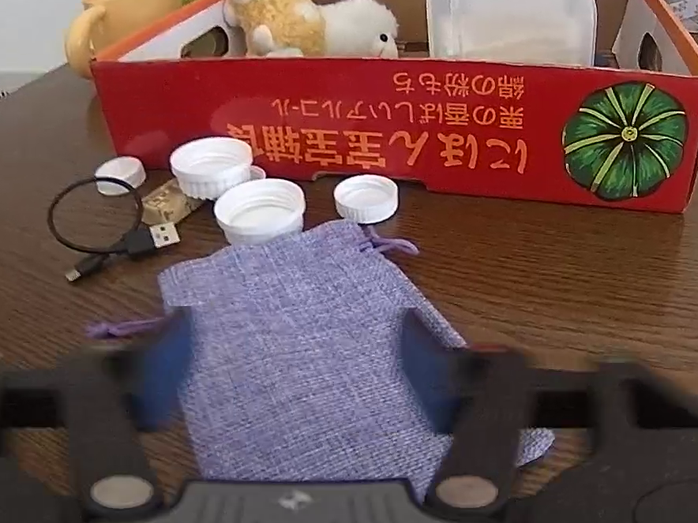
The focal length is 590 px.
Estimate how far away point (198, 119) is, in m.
0.32
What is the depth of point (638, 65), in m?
0.34
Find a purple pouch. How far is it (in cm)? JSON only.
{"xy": [298, 390], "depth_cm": 18.6}
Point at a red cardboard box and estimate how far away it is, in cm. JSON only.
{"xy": [596, 136], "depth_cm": 23.7}
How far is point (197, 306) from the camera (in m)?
0.23
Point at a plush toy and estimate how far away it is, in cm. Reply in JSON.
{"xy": [280, 23], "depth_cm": 40.3}
